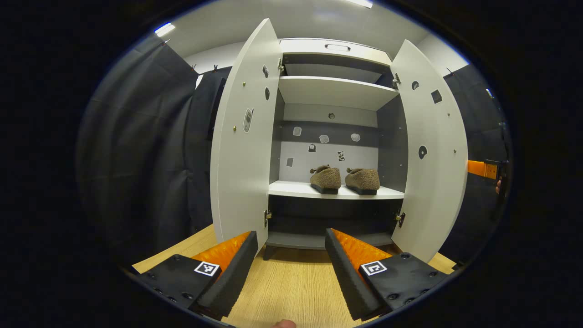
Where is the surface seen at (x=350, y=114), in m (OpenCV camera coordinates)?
(0.301, -0.302, 0.658)

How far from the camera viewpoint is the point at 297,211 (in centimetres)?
70.3

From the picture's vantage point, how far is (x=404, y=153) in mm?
417

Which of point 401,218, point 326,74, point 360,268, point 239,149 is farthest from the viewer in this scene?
point 326,74

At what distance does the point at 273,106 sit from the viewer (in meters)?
0.41

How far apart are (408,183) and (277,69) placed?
63.7cm

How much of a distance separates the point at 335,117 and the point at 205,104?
0.98 m

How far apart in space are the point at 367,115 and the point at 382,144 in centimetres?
19.0

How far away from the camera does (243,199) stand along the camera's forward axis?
270mm

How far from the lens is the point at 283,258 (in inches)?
19.35

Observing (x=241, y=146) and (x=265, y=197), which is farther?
(x=265, y=197)

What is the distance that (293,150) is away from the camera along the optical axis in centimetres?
69.6

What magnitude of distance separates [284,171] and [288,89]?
430mm

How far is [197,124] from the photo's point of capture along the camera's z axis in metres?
0.89

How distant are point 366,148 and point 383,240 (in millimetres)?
493

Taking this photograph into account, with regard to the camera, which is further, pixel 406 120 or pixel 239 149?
pixel 406 120

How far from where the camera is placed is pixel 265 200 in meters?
0.42

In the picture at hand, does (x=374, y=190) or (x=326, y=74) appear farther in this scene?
(x=326, y=74)

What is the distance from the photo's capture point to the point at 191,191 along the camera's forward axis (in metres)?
0.87

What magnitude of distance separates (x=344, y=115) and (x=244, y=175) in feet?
2.01

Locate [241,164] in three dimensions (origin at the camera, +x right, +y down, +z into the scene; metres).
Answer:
(-0.090, -0.003, 0.249)

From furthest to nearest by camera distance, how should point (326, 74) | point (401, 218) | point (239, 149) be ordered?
1. point (326, 74)
2. point (401, 218)
3. point (239, 149)

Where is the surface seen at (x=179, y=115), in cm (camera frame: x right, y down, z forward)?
(-79.5, -40.4, 74.3)
